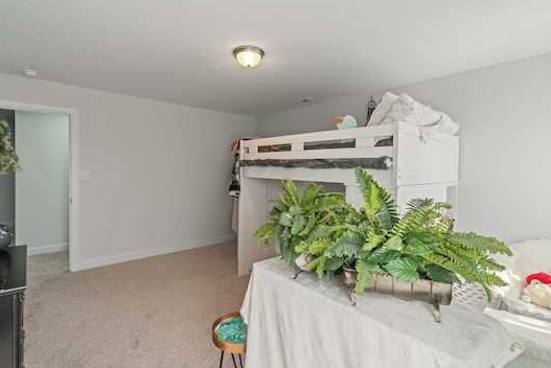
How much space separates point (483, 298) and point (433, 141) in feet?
4.36

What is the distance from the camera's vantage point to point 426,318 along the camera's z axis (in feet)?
3.23

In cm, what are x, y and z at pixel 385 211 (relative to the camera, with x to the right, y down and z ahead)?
(41, 10, 107)

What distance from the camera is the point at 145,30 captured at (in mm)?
1943

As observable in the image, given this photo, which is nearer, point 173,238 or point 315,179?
point 315,179

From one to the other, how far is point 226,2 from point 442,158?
215 cm

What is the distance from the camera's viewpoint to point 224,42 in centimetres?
212

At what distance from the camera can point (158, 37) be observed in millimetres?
2037

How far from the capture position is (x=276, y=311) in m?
1.27

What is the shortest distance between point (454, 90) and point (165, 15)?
2.68 metres

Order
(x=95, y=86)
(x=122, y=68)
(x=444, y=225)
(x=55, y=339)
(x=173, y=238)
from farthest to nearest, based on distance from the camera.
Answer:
1. (x=173, y=238)
2. (x=95, y=86)
3. (x=122, y=68)
4. (x=55, y=339)
5. (x=444, y=225)

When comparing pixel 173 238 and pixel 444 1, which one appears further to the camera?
pixel 173 238

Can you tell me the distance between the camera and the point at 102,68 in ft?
8.79

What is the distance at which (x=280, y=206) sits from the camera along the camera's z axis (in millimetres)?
1428

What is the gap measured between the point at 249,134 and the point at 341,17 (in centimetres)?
341

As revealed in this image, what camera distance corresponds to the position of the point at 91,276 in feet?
10.7

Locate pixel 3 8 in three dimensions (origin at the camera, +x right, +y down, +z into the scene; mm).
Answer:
(-1678, -1081, 1663)

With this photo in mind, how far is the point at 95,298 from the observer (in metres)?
2.76

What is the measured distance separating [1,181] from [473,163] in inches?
255

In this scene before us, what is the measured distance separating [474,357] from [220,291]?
2.52 metres

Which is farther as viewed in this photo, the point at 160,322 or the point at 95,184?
the point at 95,184

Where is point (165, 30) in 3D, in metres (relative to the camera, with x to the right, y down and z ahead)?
(-0.78, -1.08, 1.95)

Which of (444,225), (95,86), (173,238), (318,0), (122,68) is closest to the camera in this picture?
(444,225)
